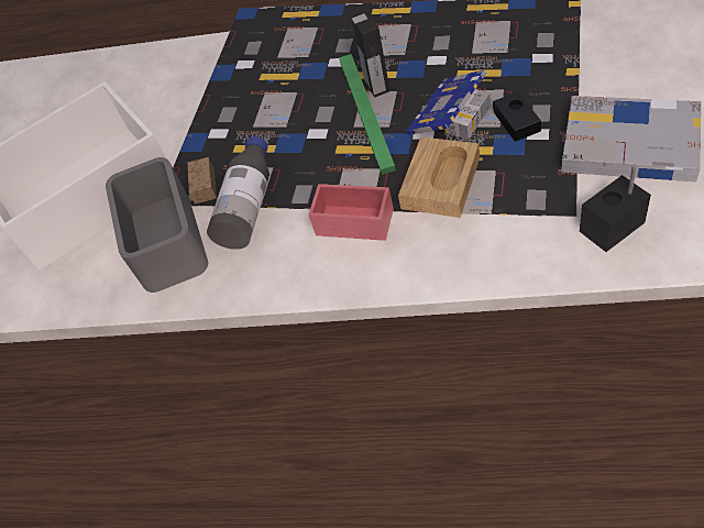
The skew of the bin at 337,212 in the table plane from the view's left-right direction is 13°.
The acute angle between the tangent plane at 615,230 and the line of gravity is 0°.
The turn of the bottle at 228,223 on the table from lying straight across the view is 81°.
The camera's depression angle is 53°.
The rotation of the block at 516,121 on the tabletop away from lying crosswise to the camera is 70°.
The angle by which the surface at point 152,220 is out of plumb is 90°.
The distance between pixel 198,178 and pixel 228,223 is 5 inches.
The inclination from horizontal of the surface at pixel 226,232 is 90°.
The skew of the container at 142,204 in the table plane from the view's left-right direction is 70°.
